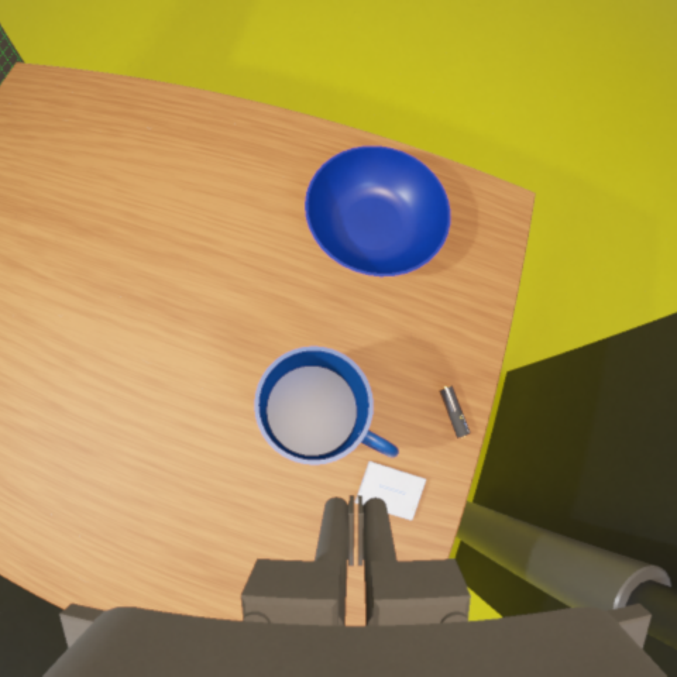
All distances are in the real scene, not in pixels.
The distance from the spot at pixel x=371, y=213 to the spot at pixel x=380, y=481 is 26.7 centimetres.
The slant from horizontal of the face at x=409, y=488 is 0°.
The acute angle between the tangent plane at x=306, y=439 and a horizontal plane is 0°.
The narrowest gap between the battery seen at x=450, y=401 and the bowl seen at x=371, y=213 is 11.4 centimetres.
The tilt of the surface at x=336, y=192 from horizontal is 44°.
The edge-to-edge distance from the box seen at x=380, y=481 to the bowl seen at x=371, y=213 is 17.0 centimetres.
